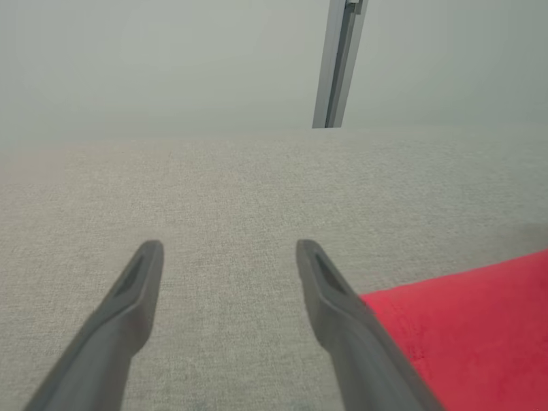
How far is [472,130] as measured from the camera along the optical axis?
1.508 ft

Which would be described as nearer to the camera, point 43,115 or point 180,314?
point 180,314

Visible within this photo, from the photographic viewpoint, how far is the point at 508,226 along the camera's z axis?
27.0cm

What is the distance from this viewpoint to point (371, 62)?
2.347ft

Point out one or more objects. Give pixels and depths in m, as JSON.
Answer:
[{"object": "red cloth", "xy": [515, 346], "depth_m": 0.187}]

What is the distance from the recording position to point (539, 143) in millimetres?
426

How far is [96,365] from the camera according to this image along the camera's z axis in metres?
0.058

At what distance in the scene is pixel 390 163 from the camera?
349 millimetres

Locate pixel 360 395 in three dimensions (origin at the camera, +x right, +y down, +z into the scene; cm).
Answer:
(1.7, 3.7, 6.4)

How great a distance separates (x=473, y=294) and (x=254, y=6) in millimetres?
596

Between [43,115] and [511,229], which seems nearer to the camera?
[511,229]

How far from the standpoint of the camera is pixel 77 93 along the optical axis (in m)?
0.622

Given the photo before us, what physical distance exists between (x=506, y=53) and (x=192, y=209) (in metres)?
0.798

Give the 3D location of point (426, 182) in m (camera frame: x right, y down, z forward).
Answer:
(0.137, -0.020, 0.320)

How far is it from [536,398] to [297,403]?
0.388 feet

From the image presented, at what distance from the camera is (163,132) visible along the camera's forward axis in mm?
699

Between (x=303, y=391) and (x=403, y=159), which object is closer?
(x=303, y=391)

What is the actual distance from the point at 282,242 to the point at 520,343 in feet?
0.478
